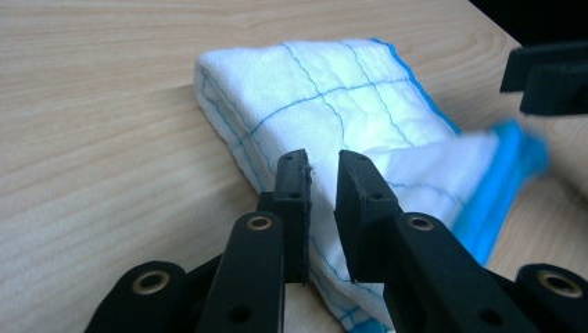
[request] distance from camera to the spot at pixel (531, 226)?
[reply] 0.182 m
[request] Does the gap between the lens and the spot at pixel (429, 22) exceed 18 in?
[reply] no
